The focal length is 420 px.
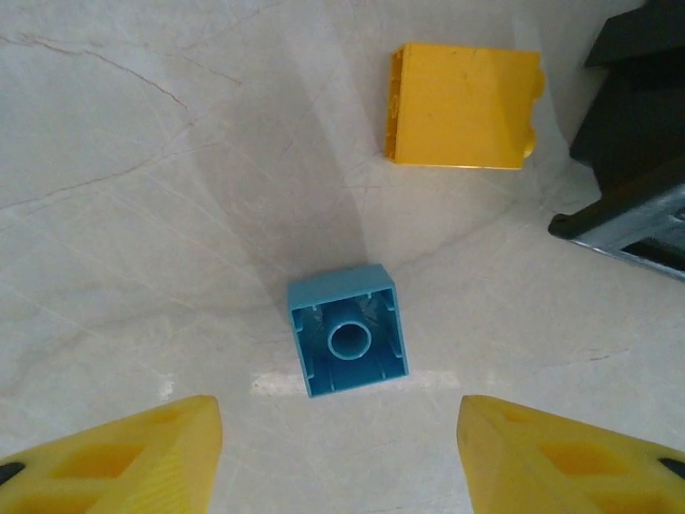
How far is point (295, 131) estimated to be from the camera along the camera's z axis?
126mm

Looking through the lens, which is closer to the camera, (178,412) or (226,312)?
(178,412)

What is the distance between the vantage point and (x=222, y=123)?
123mm

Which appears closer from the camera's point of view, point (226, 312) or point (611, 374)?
point (226, 312)

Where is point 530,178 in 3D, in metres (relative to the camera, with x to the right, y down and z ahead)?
(0.065, -0.027, 0.139)

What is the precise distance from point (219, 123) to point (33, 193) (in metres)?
0.059

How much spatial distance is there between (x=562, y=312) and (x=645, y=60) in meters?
0.086

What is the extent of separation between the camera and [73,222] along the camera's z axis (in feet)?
0.416

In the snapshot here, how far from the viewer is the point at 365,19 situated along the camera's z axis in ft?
0.392

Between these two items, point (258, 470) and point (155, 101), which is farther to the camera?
point (258, 470)

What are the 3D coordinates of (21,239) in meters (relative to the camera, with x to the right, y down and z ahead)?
(-0.096, -0.006, 0.127)

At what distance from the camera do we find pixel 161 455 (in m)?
0.064

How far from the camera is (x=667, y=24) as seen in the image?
4.03 inches

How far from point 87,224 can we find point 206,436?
0.081m

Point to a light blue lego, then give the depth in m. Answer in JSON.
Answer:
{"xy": [348, 345], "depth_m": 0.128}

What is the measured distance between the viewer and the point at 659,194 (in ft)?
0.303

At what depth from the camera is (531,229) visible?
14.5 centimetres

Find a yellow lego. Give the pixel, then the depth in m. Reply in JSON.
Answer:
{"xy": [460, 105], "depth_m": 0.115}

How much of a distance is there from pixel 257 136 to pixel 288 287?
48 mm
